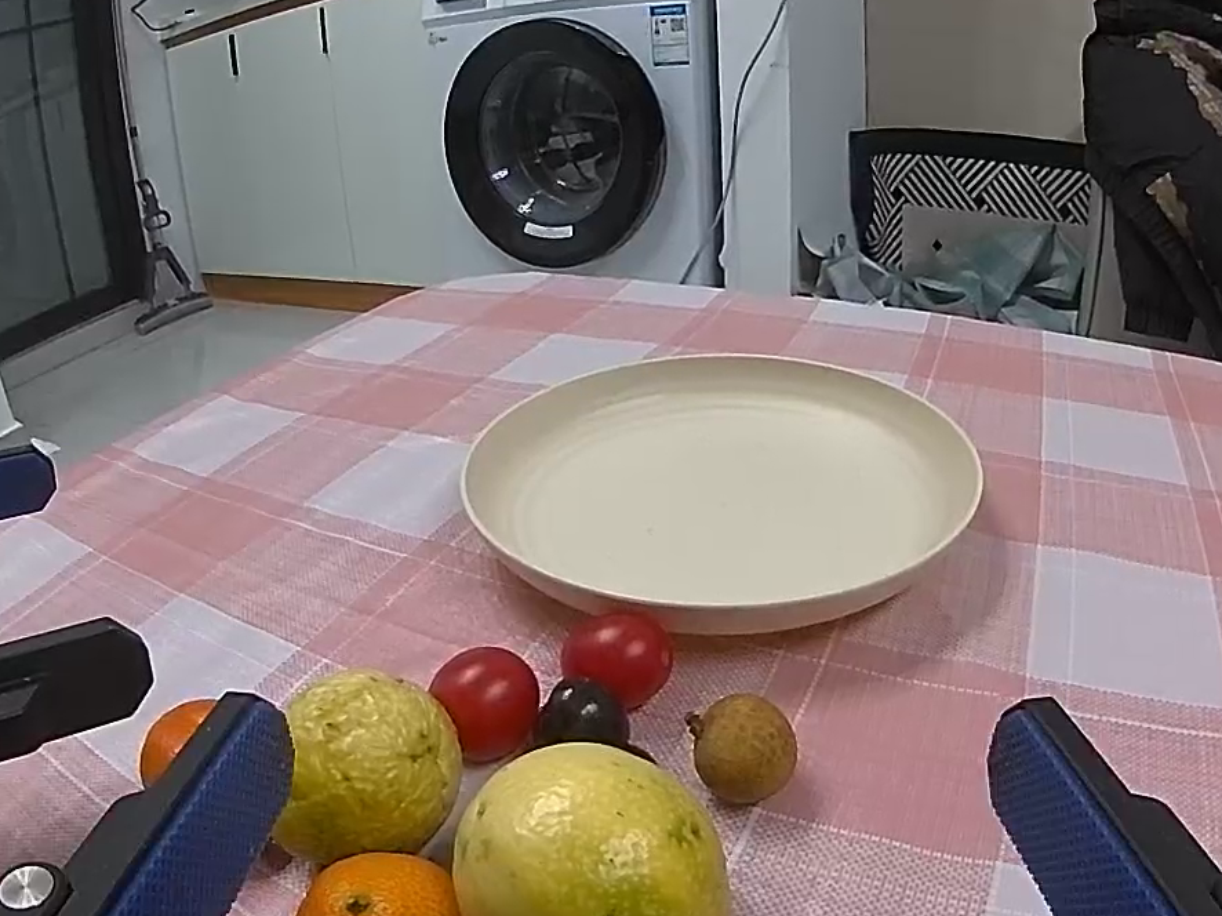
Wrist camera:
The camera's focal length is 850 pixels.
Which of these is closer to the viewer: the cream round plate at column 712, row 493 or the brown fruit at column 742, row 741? the brown fruit
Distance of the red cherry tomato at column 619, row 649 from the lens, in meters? 0.23 m
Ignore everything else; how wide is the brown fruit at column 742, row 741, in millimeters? 26 mm
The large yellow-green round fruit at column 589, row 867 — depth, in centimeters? 14 cm
